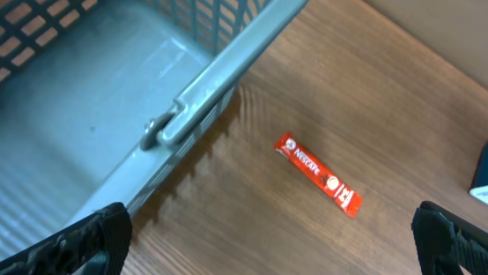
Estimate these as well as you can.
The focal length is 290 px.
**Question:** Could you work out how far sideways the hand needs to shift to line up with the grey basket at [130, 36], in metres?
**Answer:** Estimate: 0.203 m left.

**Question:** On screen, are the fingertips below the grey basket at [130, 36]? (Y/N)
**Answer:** Y.

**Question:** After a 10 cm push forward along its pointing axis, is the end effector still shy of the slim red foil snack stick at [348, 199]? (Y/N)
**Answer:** Y

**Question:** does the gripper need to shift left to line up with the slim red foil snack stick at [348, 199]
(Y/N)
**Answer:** N

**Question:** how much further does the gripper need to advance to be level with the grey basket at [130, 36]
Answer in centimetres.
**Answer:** The grey basket at [130, 36] is 34.1 cm ahead.

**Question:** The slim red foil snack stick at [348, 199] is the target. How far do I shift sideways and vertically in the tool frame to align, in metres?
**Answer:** Shift 0.109 m right and 0.221 m down.

